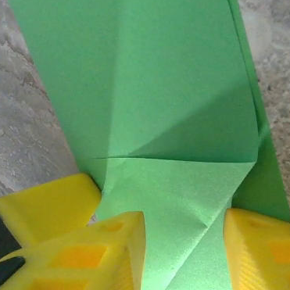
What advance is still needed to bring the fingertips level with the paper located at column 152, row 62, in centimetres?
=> 1.9 centimetres
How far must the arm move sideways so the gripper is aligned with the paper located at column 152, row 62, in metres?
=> Left by 0.010 metres
